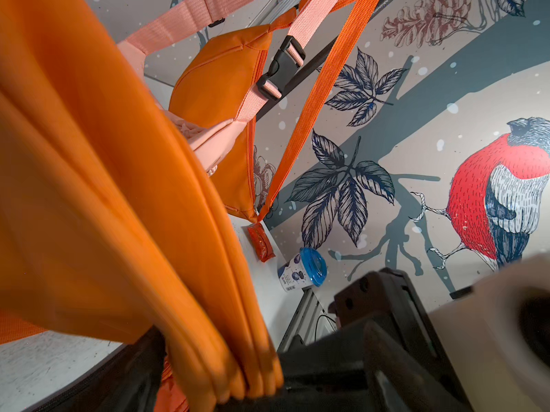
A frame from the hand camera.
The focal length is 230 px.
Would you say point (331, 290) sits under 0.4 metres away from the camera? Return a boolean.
false
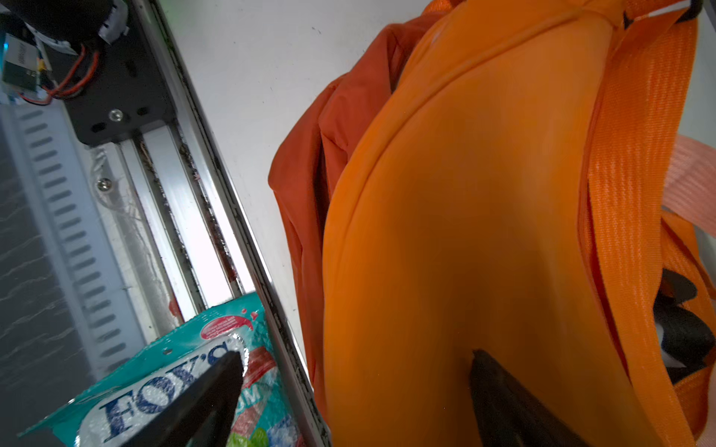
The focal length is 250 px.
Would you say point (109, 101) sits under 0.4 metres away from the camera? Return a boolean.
true
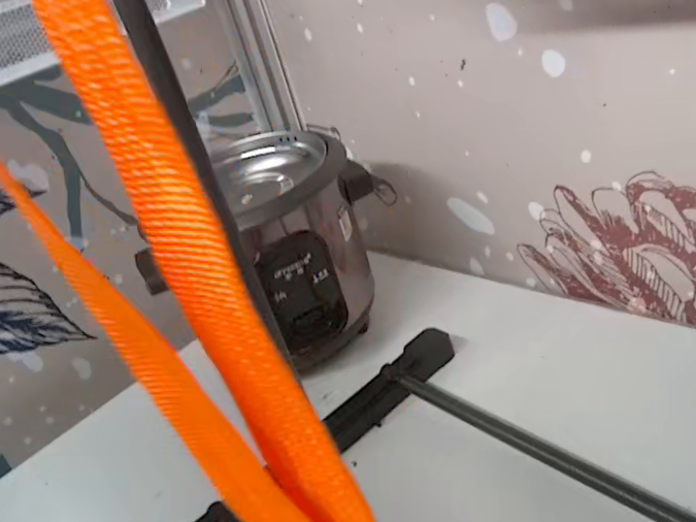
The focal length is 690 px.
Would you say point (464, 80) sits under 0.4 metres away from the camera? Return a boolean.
false
